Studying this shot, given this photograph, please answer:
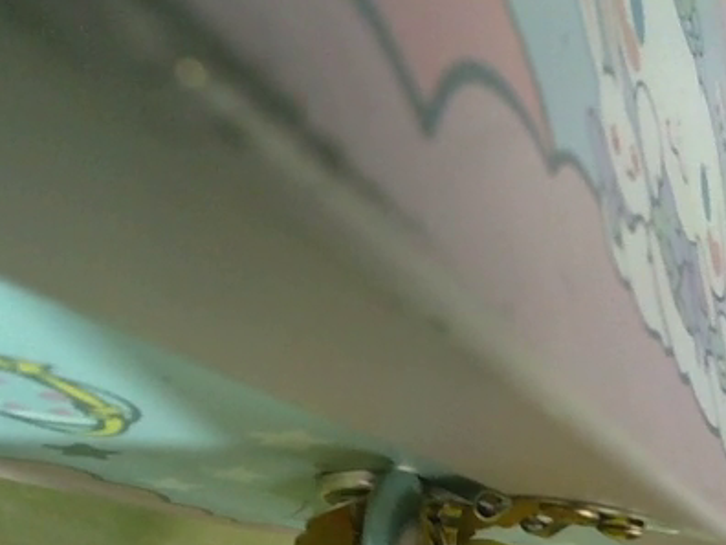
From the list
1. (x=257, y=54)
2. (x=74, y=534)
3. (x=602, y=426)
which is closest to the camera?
(x=257, y=54)

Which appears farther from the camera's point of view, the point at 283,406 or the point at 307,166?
the point at 283,406

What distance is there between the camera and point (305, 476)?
0.084 meters

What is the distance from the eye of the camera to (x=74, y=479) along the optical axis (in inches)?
3.76

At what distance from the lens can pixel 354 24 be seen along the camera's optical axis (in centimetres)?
3.9

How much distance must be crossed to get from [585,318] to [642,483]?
2.3 centimetres

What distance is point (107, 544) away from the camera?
11.1cm

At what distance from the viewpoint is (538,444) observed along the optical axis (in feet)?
0.202

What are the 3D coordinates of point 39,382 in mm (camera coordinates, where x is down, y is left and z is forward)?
(9, 27, 63)

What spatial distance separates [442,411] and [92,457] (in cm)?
4.9

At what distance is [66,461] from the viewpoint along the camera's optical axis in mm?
89

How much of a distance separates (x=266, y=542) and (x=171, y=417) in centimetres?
9.0

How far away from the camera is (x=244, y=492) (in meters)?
0.096

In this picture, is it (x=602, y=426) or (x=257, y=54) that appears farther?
(x=602, y=426)

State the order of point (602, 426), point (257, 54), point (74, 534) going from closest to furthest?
1. point (257, 54)
2. point (602, 426)
3. point (74, 534)

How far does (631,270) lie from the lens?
0.071 metres

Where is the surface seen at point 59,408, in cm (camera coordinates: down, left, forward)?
(1.3, 2.8, 7.0)

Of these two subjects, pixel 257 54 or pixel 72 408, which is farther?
pixel 72 408

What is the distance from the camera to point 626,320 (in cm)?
6.7

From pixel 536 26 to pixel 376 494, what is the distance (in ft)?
0.153

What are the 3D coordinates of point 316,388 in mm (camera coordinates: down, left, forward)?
(9, 3, 55)

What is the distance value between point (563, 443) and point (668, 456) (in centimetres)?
1.9
